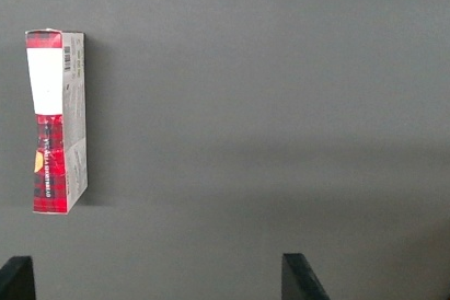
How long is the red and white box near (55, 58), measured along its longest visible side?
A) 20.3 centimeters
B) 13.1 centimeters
A
